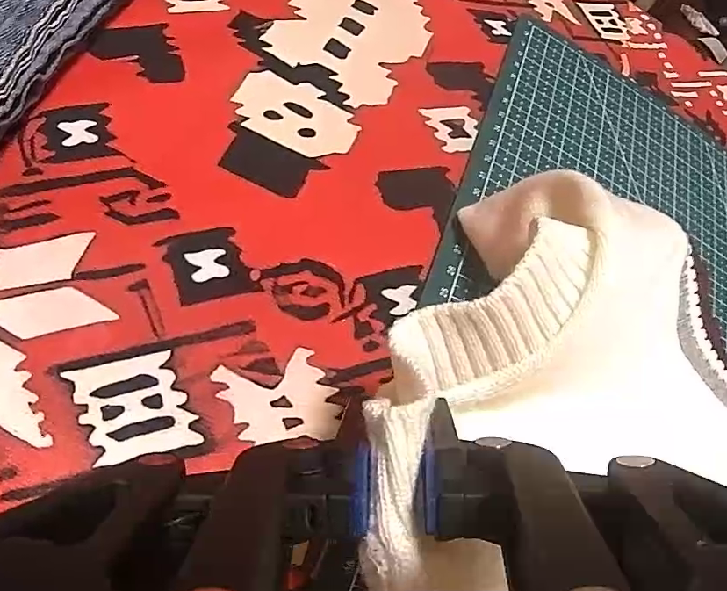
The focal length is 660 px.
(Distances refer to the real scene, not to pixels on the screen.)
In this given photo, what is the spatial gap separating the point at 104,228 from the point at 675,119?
314mm

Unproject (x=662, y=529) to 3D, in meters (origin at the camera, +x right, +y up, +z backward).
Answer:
(0.037, -0.030, -0.072)

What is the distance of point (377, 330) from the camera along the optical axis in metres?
0.222

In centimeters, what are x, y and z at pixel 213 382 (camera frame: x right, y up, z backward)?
(-4.6, -2.7, -19.6)

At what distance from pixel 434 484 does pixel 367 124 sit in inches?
7.23

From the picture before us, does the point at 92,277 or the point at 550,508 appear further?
the point at 92,277

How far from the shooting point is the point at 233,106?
24.0cm

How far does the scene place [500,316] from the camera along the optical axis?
17.1 cm

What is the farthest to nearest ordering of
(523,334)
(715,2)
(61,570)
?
(715,2)
(523,334)
(61,570)

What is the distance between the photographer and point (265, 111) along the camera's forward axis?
0.245 metres

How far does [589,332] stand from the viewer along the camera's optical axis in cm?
17.3

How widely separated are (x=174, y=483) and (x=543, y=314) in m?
0.113

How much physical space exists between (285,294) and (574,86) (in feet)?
0.666

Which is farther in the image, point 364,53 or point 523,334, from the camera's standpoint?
point 364,53

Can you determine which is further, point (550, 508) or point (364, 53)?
point (364, 53)

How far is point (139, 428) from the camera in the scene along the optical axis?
182 millimetres

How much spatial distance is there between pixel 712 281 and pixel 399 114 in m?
0.176

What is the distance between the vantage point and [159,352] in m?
0.193

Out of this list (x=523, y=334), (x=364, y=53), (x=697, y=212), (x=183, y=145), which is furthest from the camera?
(x=697, y=212)

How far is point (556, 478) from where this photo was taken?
9.1 centimetres

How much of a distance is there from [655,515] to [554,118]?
25.8 cm

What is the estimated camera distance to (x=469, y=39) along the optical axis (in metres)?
0.307

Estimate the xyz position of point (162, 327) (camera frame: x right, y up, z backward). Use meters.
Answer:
(-0.062, -0.010, -0.197)
